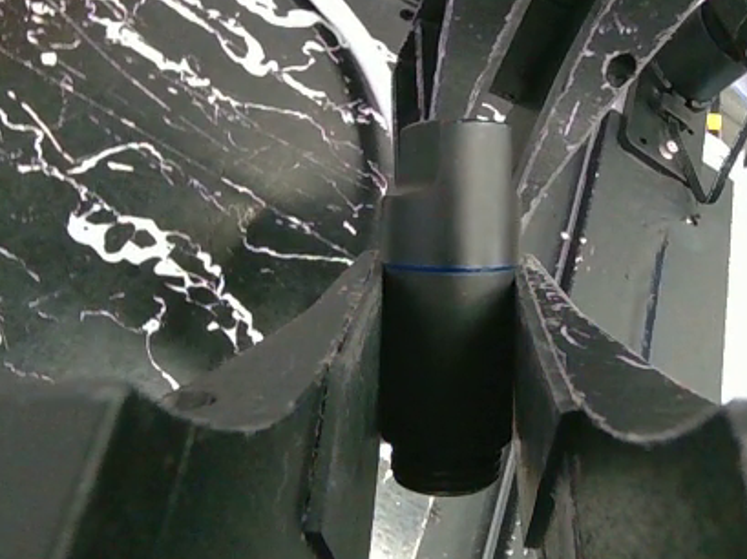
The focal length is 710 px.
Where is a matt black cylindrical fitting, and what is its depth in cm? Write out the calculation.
Location: (450, 205)
Endpoints: (444, 494), (452, 123)
Span in pixels = sqrt((452 - 444)^2 + (494 - 123)^2) = 371 px
Physical span ≈ 6.2 cm
Distance = focal length * physical span / span in pixels = 710 * 6.2 / 371 = 11.9 cm
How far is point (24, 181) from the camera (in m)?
0.31
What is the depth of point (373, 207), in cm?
38.7
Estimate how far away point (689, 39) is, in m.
0.52
